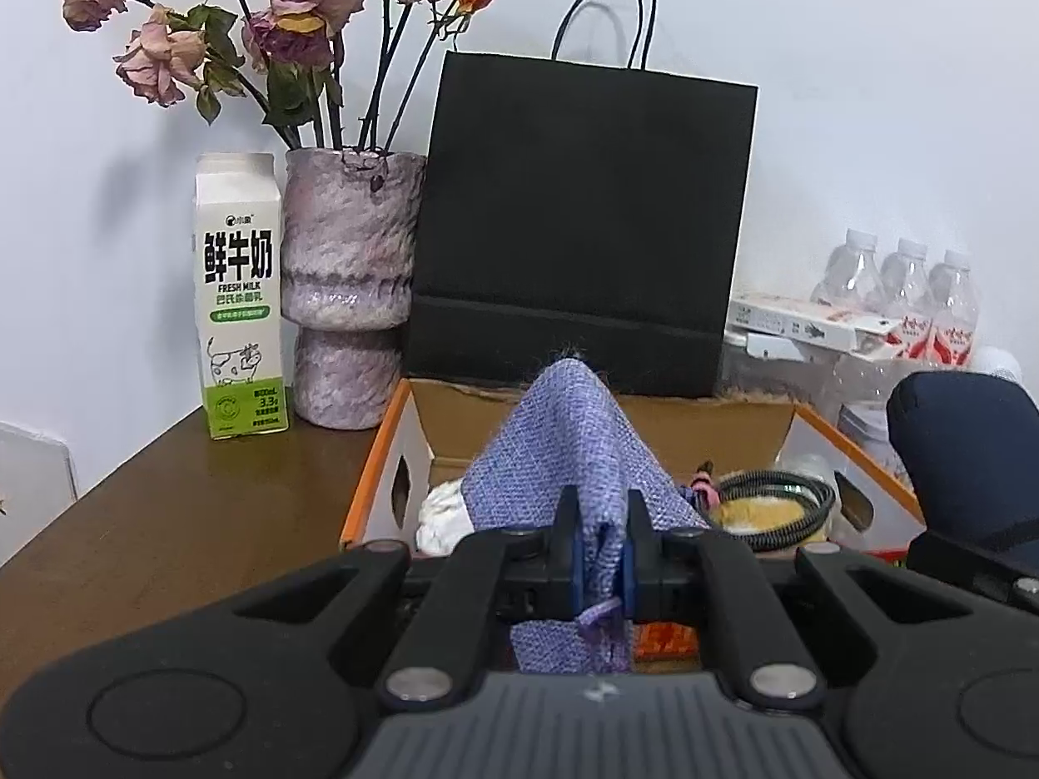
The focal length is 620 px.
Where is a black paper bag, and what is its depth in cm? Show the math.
Position in the image: (582, 228)
Edges: (420, 208), (736, 252)
Span in pixels = √((736 - 420)² + (252 - 208)²) = 319 px
Actual span ≈ 25.0 cm
Distance = focal length · actual span / span in pixels = 620 · 25.0 / 319 = 48.6 cm
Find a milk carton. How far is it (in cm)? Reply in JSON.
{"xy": [238, 295], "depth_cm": 43.0}
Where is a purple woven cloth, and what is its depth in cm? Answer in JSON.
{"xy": [574, 444], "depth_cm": 14.8}
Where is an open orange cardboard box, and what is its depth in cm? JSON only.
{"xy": [382, 461], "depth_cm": 32.6}
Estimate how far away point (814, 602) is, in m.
0.082
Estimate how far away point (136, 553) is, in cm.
28.5
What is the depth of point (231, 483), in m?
0.387
